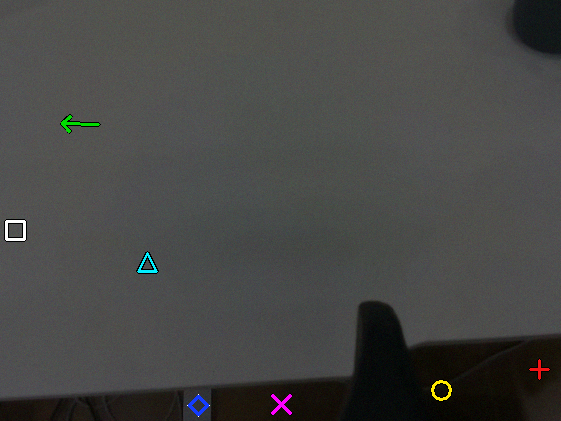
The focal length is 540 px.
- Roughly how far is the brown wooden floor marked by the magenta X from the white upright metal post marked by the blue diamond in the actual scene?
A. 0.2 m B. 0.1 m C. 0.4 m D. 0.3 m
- A
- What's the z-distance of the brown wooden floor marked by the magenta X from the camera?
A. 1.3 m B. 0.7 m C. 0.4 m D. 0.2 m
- A
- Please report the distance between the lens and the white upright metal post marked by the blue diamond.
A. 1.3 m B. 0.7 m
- A
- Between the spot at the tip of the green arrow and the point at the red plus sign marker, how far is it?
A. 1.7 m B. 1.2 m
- B
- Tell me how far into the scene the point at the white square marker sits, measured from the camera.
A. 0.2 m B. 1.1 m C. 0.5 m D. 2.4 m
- C
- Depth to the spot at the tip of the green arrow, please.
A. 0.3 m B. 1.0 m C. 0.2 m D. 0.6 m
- D
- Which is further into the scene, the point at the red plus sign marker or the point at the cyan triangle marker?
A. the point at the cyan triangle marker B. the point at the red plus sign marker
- B
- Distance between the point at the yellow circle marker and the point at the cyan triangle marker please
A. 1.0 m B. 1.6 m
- A
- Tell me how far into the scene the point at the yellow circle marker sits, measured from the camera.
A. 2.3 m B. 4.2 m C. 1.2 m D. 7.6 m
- C
